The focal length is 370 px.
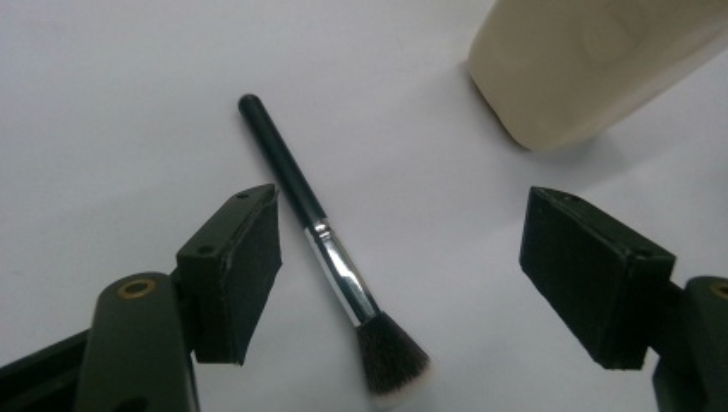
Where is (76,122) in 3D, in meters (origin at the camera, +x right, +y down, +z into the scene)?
(-0.130, -0.038, 0.167)

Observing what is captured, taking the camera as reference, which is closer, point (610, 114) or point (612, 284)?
point (612, 284)

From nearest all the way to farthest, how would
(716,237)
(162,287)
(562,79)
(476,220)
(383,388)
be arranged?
(162,287), (383,388), (562,79), (476,220), (716,237)

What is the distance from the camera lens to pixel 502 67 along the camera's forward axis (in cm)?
19.5

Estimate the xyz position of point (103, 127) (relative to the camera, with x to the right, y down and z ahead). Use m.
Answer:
(-0.119, -0.036, 0.169)

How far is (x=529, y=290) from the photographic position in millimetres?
182

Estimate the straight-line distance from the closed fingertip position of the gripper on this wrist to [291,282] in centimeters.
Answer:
7.0

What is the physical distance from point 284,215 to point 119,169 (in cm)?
7.4

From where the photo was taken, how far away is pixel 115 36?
18.8 cm

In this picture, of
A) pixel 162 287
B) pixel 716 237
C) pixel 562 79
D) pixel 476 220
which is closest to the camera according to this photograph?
pixel 162 287

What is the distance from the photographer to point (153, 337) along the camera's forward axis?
0.057 m

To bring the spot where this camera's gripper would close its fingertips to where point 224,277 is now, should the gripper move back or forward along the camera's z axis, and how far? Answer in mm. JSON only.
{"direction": "back", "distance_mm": 41}

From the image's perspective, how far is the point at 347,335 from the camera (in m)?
0.156

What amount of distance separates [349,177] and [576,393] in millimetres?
144

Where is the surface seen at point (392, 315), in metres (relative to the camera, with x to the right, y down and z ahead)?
(0.012, 0.048, 0.163)

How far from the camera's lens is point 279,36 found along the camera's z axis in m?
0.211

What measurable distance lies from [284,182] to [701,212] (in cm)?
24.8

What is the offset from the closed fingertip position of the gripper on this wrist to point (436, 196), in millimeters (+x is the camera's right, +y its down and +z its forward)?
(27, -7, 80)

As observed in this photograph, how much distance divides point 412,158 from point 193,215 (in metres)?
0.110

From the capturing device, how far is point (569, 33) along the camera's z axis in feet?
0.516

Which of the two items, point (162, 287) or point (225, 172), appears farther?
point (225, 172)

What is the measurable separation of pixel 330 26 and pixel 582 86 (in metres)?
0.142

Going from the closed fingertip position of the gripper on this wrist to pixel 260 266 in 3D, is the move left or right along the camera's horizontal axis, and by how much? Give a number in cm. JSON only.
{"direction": "left", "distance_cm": 3.5}

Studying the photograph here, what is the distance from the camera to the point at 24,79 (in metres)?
0.169

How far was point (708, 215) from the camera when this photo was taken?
0.736 ft

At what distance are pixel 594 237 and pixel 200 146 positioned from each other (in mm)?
163

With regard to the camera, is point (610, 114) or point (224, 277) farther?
point (610, 114)
